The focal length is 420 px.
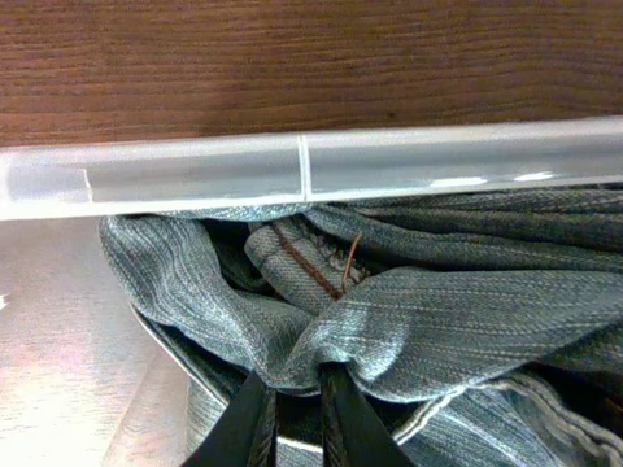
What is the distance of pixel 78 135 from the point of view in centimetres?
18.9

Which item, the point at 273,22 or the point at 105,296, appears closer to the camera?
the point at 273,22

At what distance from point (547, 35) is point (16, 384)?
31.7 centimetres

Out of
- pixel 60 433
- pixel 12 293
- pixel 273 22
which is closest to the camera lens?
pixel 273 22

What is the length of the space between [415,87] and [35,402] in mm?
257

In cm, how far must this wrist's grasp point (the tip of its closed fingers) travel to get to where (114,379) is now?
17.2

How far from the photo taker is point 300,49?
18.5 cm

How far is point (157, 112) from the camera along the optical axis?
188 millimetres

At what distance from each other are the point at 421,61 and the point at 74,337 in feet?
0.72

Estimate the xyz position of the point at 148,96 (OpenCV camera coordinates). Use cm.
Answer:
(-7.3, -6.1, 18.6)

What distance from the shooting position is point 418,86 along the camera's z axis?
0.634 feet

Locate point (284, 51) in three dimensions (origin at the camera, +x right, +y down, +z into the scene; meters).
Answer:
(-0.012, -0.080, 0.185)

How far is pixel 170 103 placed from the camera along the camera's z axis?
188 mm

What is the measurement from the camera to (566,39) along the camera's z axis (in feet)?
0.63

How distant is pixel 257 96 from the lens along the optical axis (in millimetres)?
189

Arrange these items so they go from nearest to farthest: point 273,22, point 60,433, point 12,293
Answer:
point 273,22, point 12,293, point 60,433

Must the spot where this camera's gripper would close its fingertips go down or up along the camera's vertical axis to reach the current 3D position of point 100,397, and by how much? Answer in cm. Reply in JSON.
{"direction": "down", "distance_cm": 5.6}

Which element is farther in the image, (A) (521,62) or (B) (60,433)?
(B) (60,433)

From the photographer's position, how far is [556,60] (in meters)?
0.19

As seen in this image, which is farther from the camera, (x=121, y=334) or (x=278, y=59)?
(x=121, y=334)

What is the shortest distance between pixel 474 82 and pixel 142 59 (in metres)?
0.15

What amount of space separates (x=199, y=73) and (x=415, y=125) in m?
0.10

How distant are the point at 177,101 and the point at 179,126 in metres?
0.01

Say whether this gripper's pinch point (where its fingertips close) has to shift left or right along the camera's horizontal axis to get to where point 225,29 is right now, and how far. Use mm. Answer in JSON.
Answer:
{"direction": "left", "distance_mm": 35}

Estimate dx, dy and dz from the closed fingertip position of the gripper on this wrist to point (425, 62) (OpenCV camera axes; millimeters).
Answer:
(54, -111, 95)

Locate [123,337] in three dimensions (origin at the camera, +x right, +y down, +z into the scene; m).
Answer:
(-0.098, 0.055, 0.218)

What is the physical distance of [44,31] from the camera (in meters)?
0.18
